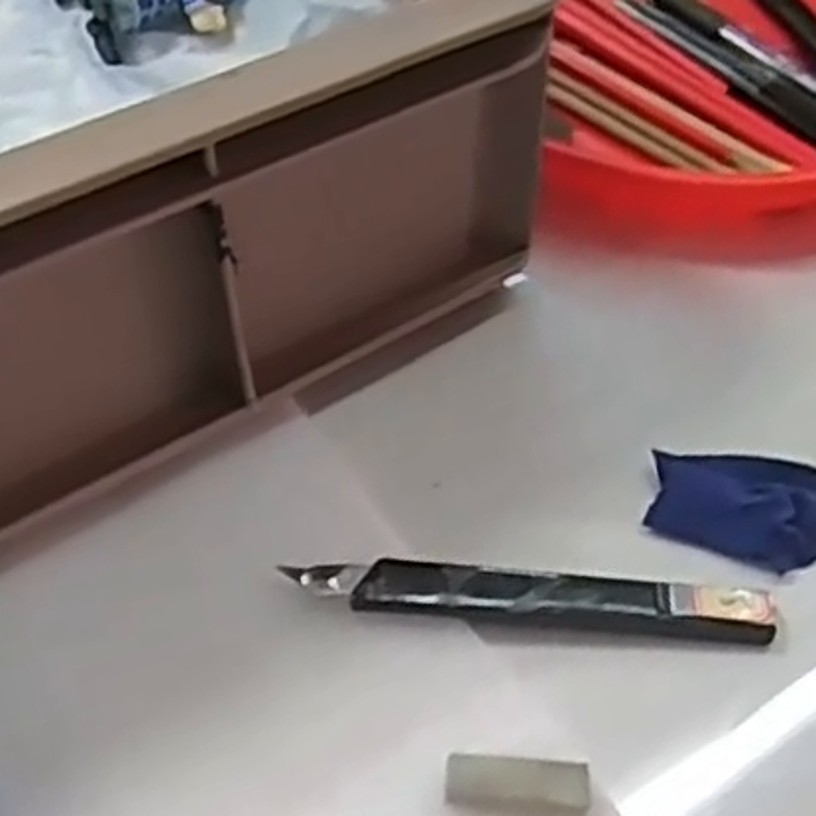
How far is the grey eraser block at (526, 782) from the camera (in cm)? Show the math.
Edge pixels: (445, 777), (591, 787)
Actual size across the line of sight ~ 3.8 cm
Apparent size = sqrt((591 - 445)**2 + (787 - 777)**2) = 146 px
Focal length ~ 1220 px
Depth = focal length * actual size / apparent size = 1220 * 3.8 / 146 = 31.8 cm
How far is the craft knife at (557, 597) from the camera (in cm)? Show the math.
Edge pixels: (283, 575), (776, 620)
Actual size across the line of sight ~ 14.2 cm
Apparent size = sqrt((776 - 283)**2 + (620 - 575)**2) = 495 px
Depth = focal length * actual size / apparent size = 1220 * 14.2 / 495 = 35.0 cm
